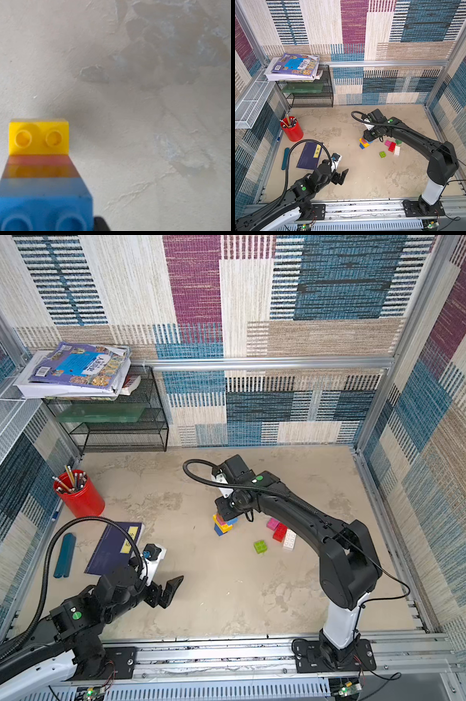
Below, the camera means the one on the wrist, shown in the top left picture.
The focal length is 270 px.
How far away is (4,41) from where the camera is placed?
0.22 meters

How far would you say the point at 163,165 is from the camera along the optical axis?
9.58 inches

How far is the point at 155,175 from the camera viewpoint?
243 millimetres

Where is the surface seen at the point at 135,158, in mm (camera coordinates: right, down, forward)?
(13, 32, 240)

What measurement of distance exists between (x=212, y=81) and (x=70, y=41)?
0.12m

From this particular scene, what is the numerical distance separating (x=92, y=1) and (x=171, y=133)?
120mm

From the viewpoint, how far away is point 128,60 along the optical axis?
0.23 meters

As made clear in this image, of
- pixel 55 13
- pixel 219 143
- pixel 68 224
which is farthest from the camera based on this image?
pixel 219 143

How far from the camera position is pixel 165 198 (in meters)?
0.24

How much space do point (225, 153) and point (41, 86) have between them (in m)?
0.15

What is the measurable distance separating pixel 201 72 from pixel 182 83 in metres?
0.02

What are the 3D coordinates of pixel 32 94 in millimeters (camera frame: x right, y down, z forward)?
(-72, -17, 227)

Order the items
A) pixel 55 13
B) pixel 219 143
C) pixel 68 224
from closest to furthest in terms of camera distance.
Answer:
pixel 68 224 < pixel 55 13 < pixel 219 143

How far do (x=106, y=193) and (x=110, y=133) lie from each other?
4.6cm

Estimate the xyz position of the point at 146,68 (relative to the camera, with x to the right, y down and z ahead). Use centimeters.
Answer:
(2.4, -3.7, 23.7)

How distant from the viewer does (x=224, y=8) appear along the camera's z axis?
24.1cm

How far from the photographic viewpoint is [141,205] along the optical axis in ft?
0.80

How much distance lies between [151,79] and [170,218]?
0.10 metres

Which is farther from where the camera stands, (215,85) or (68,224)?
(215,85)

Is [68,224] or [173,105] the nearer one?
[68,224]

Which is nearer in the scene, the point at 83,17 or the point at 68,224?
the point at 68,224

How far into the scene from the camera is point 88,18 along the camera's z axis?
229 millimetres

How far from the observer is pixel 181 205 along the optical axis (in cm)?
24.7
